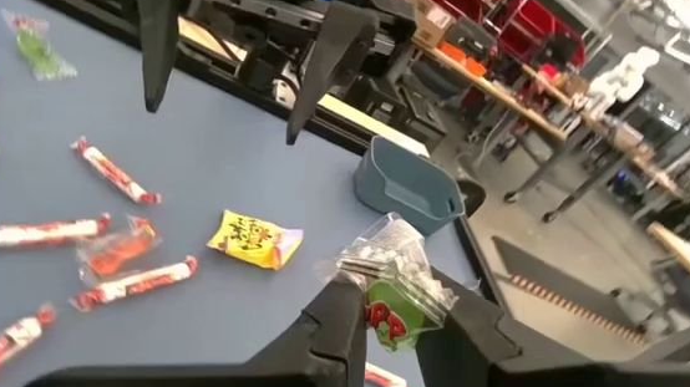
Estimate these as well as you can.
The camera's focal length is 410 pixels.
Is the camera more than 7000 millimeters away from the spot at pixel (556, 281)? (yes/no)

No.

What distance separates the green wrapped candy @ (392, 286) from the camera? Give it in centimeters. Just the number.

8.9

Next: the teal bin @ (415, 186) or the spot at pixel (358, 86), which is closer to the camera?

teal bin @ (415, 186)

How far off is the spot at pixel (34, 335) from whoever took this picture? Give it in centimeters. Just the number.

22.4

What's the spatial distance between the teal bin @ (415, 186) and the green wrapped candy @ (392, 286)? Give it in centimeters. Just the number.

54.4

